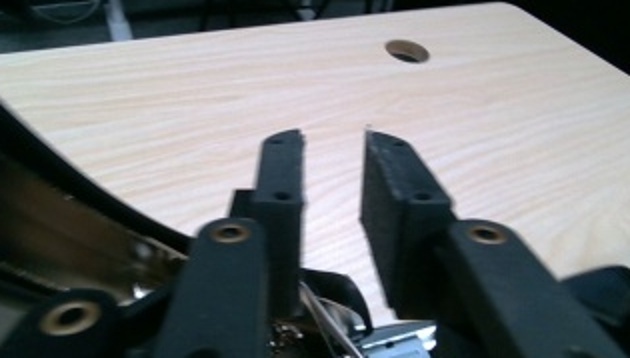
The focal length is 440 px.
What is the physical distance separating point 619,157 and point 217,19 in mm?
1407

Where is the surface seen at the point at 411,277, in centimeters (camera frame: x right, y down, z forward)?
(1.8, 1.9, 8.5)

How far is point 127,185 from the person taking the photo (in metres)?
0.29

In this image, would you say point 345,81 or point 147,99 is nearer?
point 147,99

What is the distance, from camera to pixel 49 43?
1.44 metres

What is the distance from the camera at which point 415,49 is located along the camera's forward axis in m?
0.49

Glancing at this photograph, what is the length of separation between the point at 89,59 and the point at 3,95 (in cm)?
7.7

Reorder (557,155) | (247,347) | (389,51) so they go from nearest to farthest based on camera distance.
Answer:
(247,347) < (557,155) < (389,51)

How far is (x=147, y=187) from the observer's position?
0.960 feet

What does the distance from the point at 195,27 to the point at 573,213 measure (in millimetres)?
1590

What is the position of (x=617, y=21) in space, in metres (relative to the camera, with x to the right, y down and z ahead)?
(0.684, -0.359, 0.987)

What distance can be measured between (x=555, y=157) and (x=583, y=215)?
0.217 feet

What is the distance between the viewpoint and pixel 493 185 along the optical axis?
1.145ft

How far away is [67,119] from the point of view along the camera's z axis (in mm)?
324

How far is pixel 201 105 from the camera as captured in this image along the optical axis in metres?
0.36

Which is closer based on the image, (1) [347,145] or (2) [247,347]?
(2) [247,347]

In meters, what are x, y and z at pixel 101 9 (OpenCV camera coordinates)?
(-0.814, -0.647, 1.609)

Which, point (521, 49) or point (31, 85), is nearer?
point (31, 85)

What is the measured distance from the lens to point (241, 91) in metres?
0.38

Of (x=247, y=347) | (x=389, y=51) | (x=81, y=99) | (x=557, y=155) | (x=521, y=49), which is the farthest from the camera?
(x=521, y=49)

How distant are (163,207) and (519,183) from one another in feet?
0.90

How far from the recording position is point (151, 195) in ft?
0.94

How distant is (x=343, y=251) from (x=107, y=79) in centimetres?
25.1
